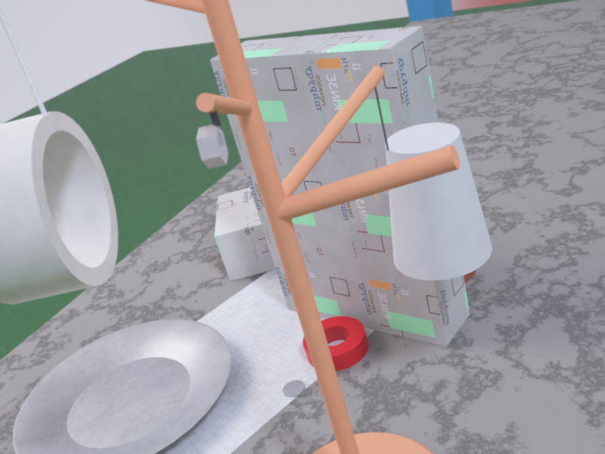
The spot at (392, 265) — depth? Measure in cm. Somewhere near 65.9 centimeters.
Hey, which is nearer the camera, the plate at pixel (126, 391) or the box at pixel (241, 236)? the plate
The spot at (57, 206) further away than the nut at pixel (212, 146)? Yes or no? yes
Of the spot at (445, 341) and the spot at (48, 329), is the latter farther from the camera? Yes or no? yes
